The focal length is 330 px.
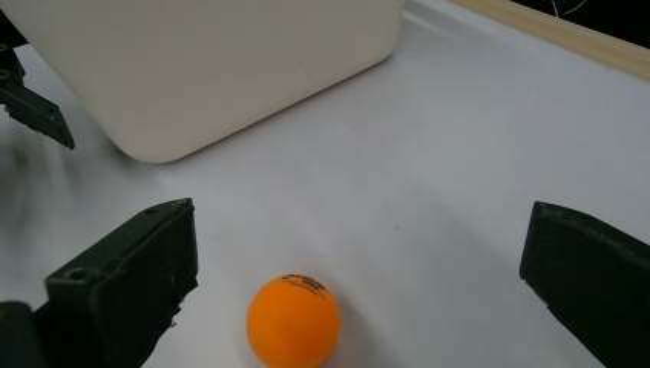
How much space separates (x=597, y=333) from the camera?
0.235 ft

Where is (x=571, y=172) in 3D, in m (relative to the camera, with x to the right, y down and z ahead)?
(0.155, -0.007, 0.208)

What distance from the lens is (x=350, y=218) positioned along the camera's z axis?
20.0 centimetres

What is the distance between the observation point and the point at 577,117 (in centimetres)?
24.0

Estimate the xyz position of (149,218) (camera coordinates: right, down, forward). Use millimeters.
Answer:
(-35, 7, 67)

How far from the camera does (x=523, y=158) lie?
21.9 cm

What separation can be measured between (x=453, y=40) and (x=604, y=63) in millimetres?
125

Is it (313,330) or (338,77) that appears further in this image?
(338,77)

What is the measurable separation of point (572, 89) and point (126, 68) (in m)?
0.312

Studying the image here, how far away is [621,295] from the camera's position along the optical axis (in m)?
0.066

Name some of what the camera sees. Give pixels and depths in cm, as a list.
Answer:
- ball (293, 321): 13.1 cm

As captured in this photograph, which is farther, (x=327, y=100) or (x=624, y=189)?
(x=327, y=100)

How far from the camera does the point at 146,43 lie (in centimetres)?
17.2

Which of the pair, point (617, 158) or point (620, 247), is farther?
point (617, 158)

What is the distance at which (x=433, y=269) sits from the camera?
177 mm

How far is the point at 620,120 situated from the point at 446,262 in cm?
17.7

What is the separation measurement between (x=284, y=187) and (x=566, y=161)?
0.183m

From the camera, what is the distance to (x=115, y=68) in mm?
174
